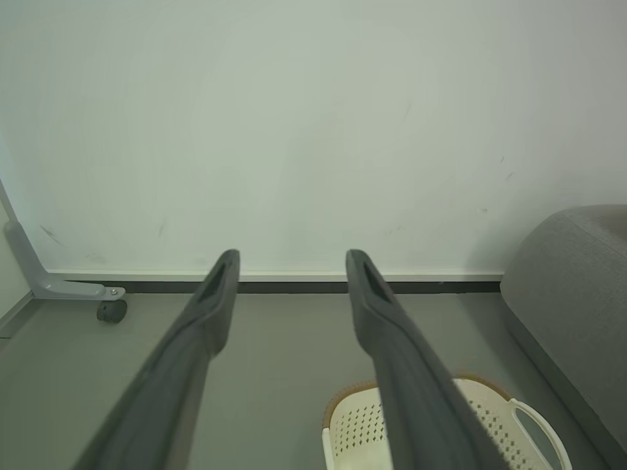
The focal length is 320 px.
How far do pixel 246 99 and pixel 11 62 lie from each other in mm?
420

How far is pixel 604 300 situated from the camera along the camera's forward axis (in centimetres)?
50.0

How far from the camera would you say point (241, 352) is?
2.126ft

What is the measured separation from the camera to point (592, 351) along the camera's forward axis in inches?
19.96

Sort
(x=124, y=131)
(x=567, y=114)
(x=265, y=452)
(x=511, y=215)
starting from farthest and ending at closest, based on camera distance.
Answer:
(x=511, y=215), (x=567, y=114), (x=124, y=131), (x=265, y=452)

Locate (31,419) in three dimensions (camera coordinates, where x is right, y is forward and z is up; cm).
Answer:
(-49.0, 47.4, -32.2)

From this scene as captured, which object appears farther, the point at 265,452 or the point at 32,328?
the point at 32,328

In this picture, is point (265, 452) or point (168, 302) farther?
point (168, 302)

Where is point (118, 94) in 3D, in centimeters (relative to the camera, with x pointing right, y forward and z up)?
(-35.6, 55.1, 25.9)

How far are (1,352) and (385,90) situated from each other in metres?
0.940

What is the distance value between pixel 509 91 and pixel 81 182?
879mm

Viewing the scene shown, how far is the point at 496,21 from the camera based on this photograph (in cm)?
57.4

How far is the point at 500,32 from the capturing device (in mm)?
583

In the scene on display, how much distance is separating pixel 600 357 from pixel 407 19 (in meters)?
0.638

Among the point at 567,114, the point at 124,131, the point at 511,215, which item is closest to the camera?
the point at 124,131

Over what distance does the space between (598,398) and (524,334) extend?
0.576 ft

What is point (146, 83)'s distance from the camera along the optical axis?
550 mm

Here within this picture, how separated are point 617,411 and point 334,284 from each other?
0.552 m

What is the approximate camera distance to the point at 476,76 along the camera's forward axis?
0.615 metres

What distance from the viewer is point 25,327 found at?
0.626m

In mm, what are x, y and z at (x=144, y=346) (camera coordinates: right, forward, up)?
(-358, 628, -239)

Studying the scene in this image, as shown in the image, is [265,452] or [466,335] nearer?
[265,452]

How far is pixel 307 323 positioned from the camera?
0.735m
